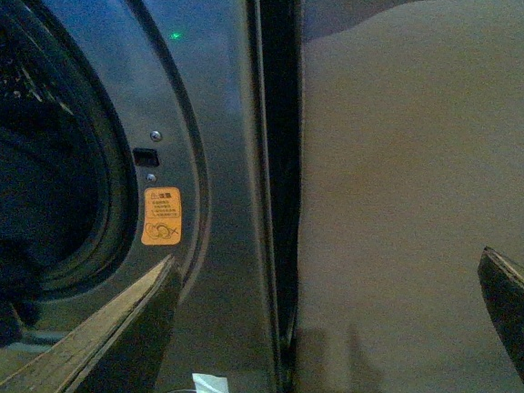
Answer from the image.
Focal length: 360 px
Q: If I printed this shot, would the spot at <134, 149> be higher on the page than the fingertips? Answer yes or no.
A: Yes
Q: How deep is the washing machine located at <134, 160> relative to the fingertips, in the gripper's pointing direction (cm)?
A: 15.7 cm
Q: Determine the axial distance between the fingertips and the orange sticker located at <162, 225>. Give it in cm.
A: 15.6 cm
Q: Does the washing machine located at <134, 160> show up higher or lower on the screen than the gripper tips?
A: Higher
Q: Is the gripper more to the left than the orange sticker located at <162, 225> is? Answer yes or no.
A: No
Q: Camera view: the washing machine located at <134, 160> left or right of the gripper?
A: Left
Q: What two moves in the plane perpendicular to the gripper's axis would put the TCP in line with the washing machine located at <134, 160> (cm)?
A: Left: 12.2 cm, then down: 5.0 cm
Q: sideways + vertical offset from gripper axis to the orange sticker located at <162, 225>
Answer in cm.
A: Left: 11.2 cm, then down: 10.7 cm
